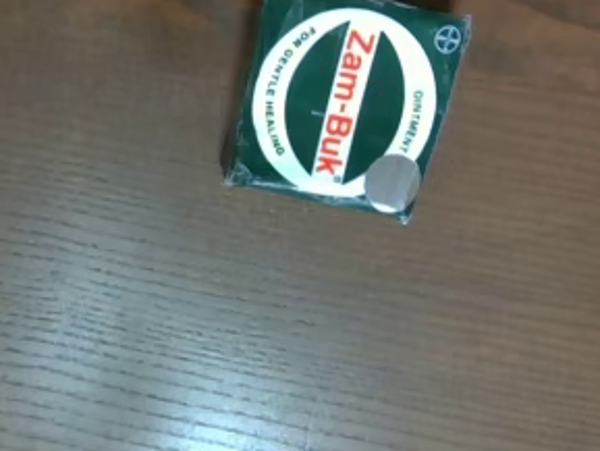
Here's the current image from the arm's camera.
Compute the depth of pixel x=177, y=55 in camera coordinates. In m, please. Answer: 0.22 m
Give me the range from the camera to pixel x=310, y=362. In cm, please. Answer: 25 cm
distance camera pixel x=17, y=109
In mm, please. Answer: 221 mm
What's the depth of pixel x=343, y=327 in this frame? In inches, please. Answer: 10 in
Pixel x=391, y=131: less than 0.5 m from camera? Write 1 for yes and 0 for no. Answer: 1
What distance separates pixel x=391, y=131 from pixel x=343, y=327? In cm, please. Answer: 8 cm
